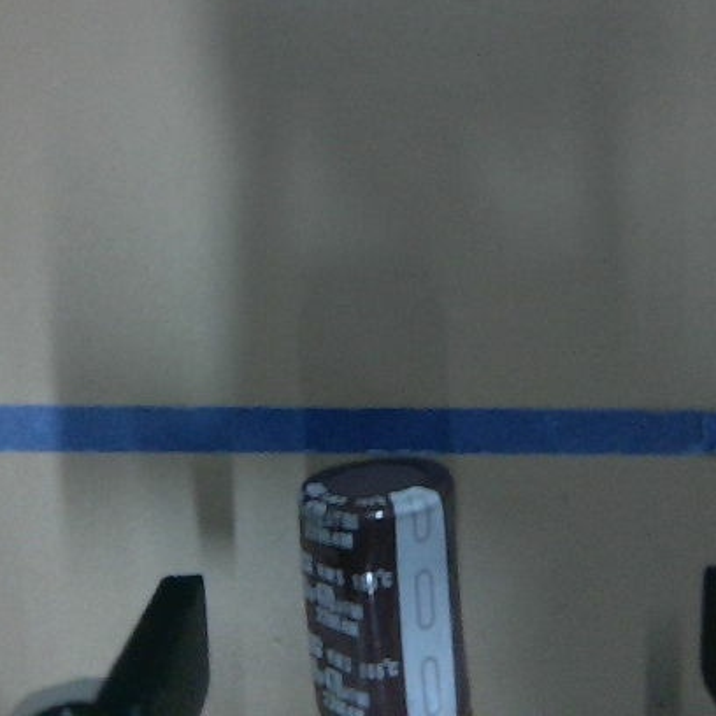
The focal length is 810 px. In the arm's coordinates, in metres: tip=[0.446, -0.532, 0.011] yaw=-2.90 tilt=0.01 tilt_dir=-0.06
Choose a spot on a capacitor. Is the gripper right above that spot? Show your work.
Capacitor: pixel (376, 518)
Where the gripper would land: (446, 589)
Error right in the image: about -0.013 m
Error up in the image: about 0.022 m
Image right, in the arm's axes = (cos(yaw), sin(yaw)) = (cos(-2.90), sin(-2.90)) = (-0.971, -0.239)
Image up, in the arm's axes = (-sin(yaw), cos(yaw)) = (0.239, -0.971)
Move = error right * image right + error up * image up = -0.013 * (-0.971, -0.239) + 0.022 * (0.239, -0.971) = (0.018, -0.018) m
Target = tip + move = (0.446, -0.532) + (0.018, -0.018) = (0.464, -0.550) m
Distance to move = sqrt(0.018^2 + (-0.018)^2) = 0.025 m
Lined up (within 0.02 m)? 0.025 >= 0.02, so no
